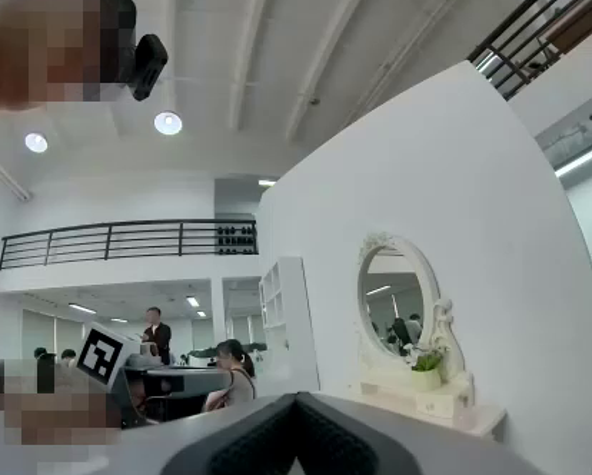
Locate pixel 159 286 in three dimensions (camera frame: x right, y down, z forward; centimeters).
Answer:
(-271.4, 87.4, 378.6)

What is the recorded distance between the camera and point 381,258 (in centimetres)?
114.0

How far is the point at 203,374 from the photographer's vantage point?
217mm

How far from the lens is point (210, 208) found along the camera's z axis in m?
4.767

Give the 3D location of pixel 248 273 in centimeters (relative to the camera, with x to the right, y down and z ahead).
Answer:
(-92.9, 68.6, 407.2)

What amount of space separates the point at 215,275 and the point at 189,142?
3.576 metres

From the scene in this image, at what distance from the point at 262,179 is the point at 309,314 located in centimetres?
413.3

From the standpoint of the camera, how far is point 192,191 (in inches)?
189.30

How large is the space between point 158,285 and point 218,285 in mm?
1231

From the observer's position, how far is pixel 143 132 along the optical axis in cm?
468.7

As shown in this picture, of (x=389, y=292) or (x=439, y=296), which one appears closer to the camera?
(x=439, y=296)

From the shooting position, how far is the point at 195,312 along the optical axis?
4.594m

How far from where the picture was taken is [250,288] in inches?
171.90

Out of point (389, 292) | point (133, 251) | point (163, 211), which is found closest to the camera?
point (389, 292)

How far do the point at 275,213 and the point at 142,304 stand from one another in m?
3.893

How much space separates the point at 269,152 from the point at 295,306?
4675 millimetres

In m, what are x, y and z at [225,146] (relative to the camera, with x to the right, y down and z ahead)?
(-1.751, -2.331, 5.331)

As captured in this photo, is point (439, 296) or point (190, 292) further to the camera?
point (190, 292)

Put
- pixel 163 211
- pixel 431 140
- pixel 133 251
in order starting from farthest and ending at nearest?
pixel 163 211
pixel 133 251
pixel 431 140

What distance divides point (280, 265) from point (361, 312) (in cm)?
110.0

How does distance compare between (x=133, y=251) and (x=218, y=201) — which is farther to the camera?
(x=218, y=201)

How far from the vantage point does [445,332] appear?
2.240ft

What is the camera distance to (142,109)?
4242mm
